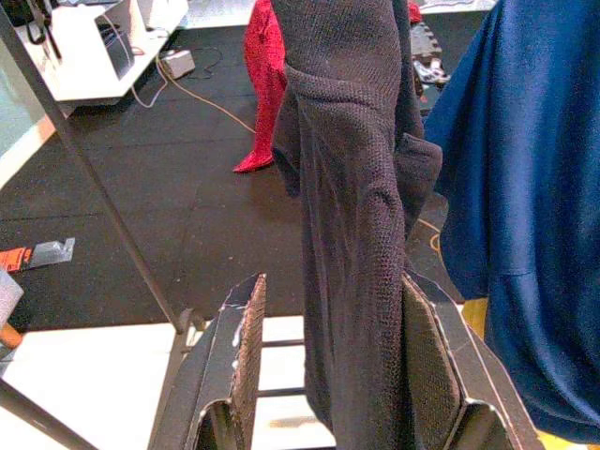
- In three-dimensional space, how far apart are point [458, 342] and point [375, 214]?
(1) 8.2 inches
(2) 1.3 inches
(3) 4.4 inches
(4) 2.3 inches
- 2
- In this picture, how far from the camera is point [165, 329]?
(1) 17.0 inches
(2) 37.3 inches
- 2
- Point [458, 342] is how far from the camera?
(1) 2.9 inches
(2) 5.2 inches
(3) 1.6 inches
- 1
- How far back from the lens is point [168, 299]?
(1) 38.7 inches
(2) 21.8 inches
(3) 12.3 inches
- 1
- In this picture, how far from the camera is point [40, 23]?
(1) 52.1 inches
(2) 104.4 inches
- 1
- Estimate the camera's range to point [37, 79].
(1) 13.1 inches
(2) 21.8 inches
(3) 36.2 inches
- 2
